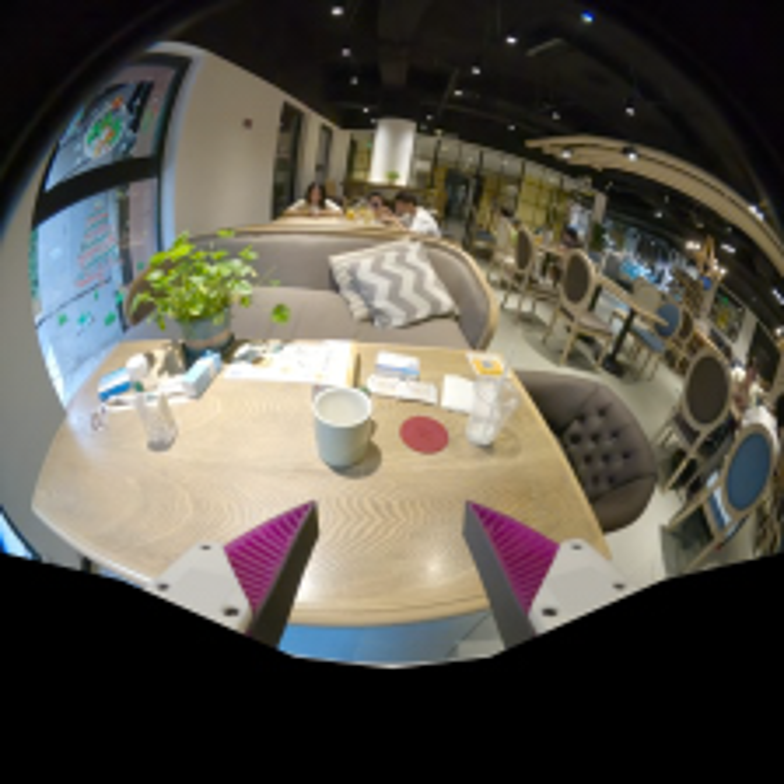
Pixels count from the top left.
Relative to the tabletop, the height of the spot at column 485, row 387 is 103 mm.
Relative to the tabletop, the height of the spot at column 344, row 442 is 60 mm.
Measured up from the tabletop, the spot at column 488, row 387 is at 103 mm.
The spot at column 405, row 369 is 21 mm above the tabletop.
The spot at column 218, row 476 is 0 mm above the tabletop.
